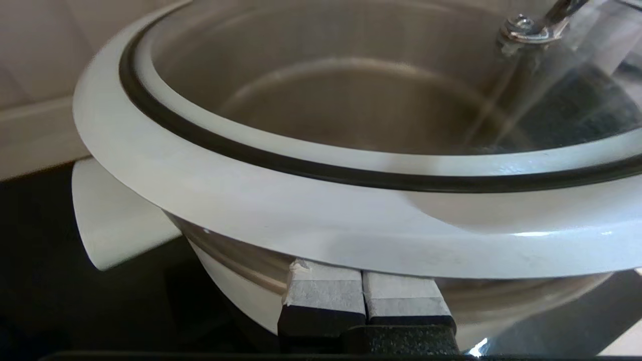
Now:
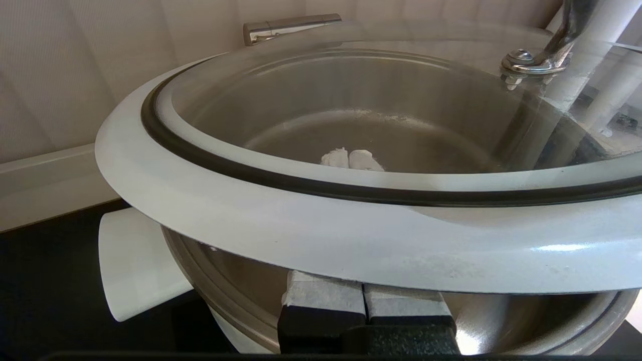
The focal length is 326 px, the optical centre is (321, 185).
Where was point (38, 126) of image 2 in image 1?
[7, 76]
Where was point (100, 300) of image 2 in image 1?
[86, 256]
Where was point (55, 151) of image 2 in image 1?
[30, 104]
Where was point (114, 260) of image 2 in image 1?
[91, 207]
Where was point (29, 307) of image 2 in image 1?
[12, 264]
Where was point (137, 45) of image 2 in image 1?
out of view
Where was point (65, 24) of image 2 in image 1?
out of view
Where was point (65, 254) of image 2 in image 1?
[48, 211]
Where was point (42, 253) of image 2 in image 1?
[24, 210]
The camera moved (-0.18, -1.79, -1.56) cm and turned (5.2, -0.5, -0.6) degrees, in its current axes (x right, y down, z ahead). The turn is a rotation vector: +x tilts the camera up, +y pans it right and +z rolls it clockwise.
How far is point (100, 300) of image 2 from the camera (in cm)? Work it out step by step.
Match in image 1: (86, 256)
Lens distortion: small
Corrected for the turn = (86, 256) rotated by (-5.2, 0.5, 0.6) degrees = (84, 285)
Shift in x = 84 − 100 = -16 px
Pixels from centre = 84 − 321 = -237 px
Depth = (focal length × move right − pixels from centre × move ahead) ÷ shift = (326 × (-0.18) − (-237) × (-1.56)) ÷ (-16) = (-58.68 − 369.72) ÷ (-16) = -428.4 ÷ (-16) = 26.8 cm
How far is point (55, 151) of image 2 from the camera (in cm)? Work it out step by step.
Match in image 1: (30, 104)
Lens distortion: small
Corrected for the turn = (30, 104) rotated by (-5.2, 0.5, 0.6) degrees = (41, 132)
Shift in y = 132 − 151 = -19 px
Pixels from centre = 132 − 185 = -53 px
Depth = (focal length × move down − pixels from centre × move ahead) ÷ shift = (326 × (-1.79) − (-53) × (-1.56)) ÷ (-19) = (-583.54 − 82.68) ÷ (-19) = -666.22 ÷ (-19) = 35.1 cm
